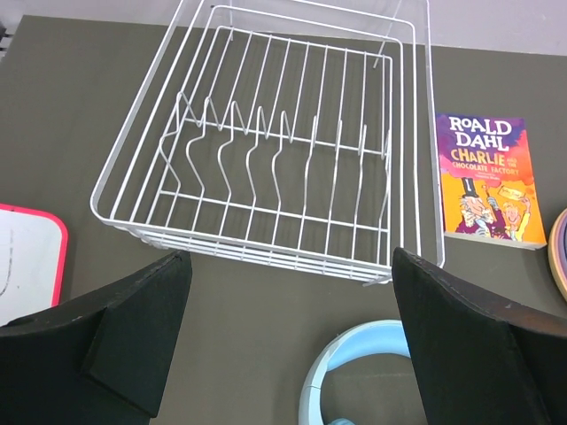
1. if the hand moves 110 millimetres straight ahead, does it still fall short of the rack at column 275, row 211
Write 1 for yes and 0 for no.
1
2. teleop check: sideways distance from claw to the rack at column 275, row 211 (mm)? Roughly is fine. Write numbers in words.
Left by nineteen millimetres
